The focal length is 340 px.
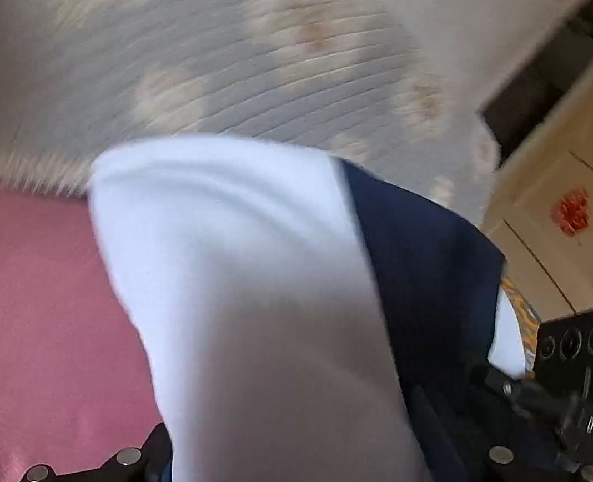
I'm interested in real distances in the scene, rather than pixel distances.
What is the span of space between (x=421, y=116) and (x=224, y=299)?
2.035 feet

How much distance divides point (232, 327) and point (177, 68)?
1.205 feet

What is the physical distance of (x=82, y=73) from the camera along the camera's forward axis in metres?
0.293

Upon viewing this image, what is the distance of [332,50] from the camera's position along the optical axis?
44.9 centimetres

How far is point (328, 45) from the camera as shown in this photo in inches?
17.42

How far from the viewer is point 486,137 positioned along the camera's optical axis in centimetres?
75.8

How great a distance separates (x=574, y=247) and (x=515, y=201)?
428 millimetres

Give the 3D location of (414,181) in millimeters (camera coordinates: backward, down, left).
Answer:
(-667, -128, -237)

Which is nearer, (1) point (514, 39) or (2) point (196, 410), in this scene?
(2) point (196, 410)

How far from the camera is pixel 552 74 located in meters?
2.412

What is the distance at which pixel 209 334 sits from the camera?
0.101 meters

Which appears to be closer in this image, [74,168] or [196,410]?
[196,410]

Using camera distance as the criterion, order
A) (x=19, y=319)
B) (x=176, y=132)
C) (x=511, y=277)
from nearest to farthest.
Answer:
(x=19, y=319)
(x=176, y=132)
(x=511, y=277)

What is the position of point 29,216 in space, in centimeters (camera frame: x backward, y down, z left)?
(-22.0, -3.1, 21.9)

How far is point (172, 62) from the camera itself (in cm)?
34.9

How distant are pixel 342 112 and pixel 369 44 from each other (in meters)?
0.125

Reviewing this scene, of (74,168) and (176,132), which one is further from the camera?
(176,132)

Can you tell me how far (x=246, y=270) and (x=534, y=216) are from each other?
1647mm

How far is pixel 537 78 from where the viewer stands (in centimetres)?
263.2

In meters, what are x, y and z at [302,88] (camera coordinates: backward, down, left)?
(-0.457, -0.220, -0.006)

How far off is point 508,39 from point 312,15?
601 mm

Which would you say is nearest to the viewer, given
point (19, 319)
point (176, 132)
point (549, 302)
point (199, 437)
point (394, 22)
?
point (199, 437)

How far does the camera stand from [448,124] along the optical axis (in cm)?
65.6
